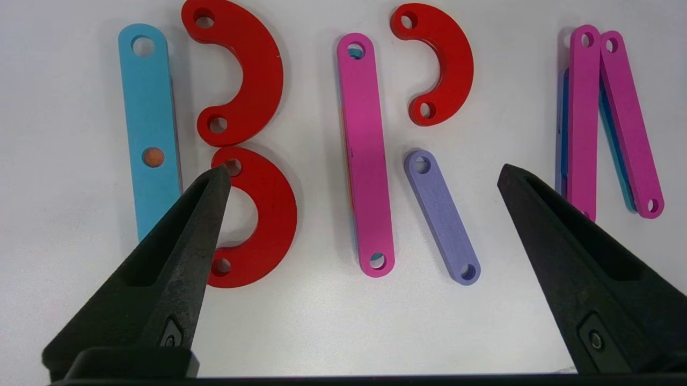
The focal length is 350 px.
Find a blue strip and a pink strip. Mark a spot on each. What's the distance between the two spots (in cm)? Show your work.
Blue strip: pixel (146, 81), depth ≈ 15.8 cm
Pink strip: pixel (368, 183), depth ≈ 19.0 cm
Difference in the image plane ≈ 11.4 cm
Depth difference = 19.0 - 15.8 = 3.2 cm
Total distance = √(difference in the image plane² + depth difference²) = √(11.4² + 3.2²) = 11.8 cm
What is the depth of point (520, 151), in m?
0.222
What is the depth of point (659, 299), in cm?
6.8
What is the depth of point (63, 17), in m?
0.161
